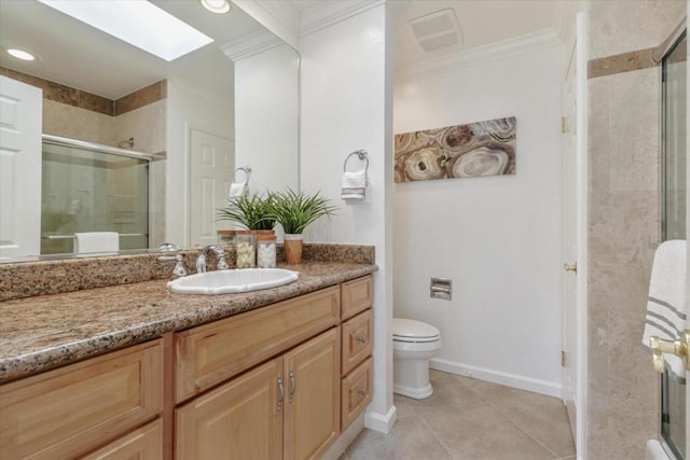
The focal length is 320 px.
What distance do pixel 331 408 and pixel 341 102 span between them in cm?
156

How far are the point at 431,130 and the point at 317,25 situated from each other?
108cm

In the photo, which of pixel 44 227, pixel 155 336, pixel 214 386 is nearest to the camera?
pixel 155 336

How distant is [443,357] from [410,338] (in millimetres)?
652

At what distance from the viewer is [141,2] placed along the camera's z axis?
1.32 meters

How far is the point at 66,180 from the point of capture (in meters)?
1.08

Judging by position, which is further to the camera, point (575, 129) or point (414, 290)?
point (414, 290)

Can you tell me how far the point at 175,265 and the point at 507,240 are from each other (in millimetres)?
2024

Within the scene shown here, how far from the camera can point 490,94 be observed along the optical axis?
87.9 inches

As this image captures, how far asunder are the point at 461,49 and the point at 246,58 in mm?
1492

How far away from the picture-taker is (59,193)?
106 cm

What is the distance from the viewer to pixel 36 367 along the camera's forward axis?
1.68 feet

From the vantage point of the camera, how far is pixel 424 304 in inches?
97.2

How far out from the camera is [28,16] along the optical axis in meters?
1.02

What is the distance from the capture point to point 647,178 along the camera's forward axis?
4.12 feet

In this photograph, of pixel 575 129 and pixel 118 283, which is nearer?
pixel 118 283

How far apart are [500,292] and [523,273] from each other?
0.20 m

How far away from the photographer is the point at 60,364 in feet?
1.82

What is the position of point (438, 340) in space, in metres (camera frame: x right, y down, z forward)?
(0.58, 0.69, 1.98)

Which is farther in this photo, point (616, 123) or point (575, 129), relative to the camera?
point (575, 129)

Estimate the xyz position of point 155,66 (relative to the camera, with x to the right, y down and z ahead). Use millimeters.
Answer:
(-795, -688, 1334)

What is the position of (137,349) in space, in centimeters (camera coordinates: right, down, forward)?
(-44, 25, 67)

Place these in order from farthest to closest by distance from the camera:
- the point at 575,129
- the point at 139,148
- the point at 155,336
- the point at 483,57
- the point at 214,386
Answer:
the point at 483,57
the point at 575,129
the point at 139,148
the point at 214,386
the point at 155,336
